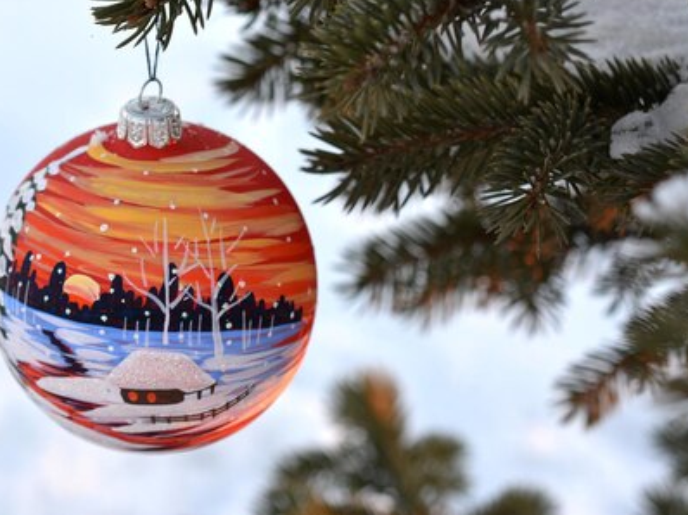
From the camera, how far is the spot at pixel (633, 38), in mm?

497 millimetres

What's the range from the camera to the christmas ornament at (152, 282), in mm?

457 millimetres

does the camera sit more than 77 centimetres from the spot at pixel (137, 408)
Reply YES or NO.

NO

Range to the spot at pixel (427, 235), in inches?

23.1 inches

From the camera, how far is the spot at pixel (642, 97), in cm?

47.1 centimetres

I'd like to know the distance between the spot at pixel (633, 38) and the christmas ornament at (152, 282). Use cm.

14.7 centimetres

